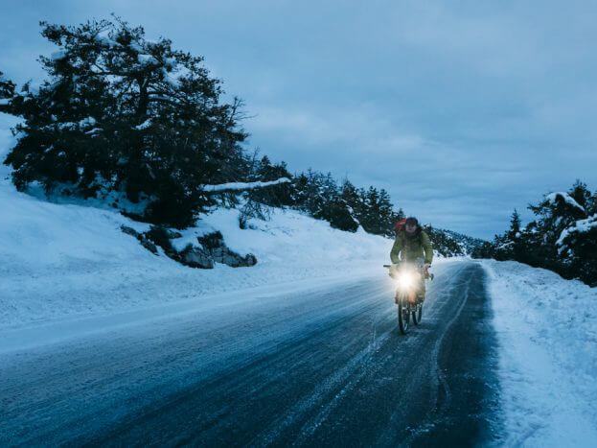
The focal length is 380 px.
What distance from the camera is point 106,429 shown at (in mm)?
3216

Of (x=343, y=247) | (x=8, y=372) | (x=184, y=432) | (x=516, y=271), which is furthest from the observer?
(x=343, y=247)

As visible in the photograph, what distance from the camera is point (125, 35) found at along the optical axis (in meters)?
17.8

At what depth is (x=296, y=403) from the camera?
12.6 feet

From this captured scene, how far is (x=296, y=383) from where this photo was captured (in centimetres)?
443

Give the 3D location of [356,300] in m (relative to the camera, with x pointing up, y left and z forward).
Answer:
(-2.30, -1.75, 11.33)

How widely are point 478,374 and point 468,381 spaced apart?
0.36 metres

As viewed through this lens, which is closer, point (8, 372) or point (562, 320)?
point (8, 372)

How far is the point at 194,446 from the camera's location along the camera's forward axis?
2.96m

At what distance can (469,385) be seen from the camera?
14.9ft

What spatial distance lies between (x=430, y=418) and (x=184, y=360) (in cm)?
322

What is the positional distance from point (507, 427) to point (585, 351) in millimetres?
3141

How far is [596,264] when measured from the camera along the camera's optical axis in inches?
628

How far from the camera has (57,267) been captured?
430 inches

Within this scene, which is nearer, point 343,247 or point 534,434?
point 534,434

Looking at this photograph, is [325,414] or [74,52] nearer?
[325,414]

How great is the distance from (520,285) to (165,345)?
611 inches

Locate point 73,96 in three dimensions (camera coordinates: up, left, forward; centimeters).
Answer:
(589, 1041, 1743)

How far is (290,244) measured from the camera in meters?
30.0

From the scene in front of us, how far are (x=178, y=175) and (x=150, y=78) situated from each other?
485 cm

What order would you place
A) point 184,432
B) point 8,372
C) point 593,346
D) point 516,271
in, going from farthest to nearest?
1. point 516,271
2. point 593,346
3. point 8,372
4. point 184,432

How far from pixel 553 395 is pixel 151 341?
18.3 ft

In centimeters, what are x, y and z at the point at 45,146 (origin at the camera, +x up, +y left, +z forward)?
(335, 1093, 1629)
